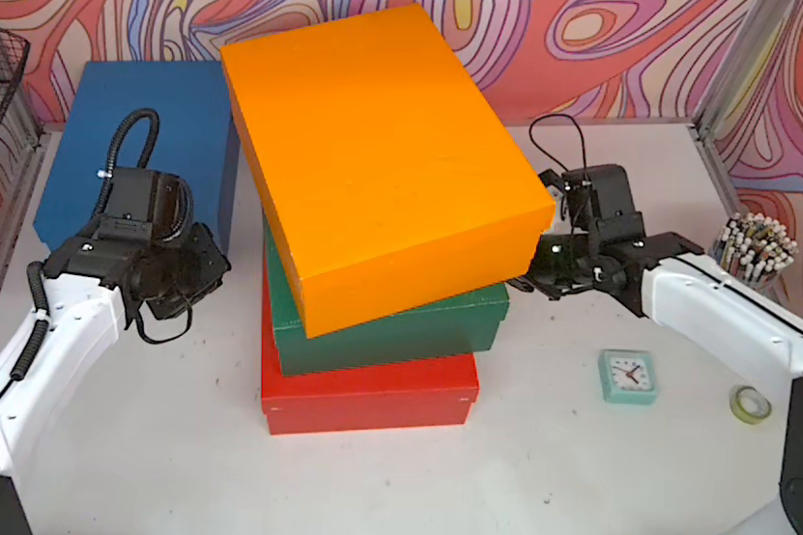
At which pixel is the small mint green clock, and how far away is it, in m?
(626, 378), 0.914 m
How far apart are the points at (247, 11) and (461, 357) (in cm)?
61.8
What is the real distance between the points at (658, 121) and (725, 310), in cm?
78.9
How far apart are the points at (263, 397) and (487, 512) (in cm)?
29.9
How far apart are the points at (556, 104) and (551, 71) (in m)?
0.072
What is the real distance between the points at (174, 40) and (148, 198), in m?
0.552
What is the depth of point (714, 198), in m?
1.140
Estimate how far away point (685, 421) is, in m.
0.902
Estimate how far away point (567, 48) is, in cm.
116.4
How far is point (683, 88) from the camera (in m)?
1.226
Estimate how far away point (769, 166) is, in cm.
110.5
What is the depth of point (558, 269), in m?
0.770
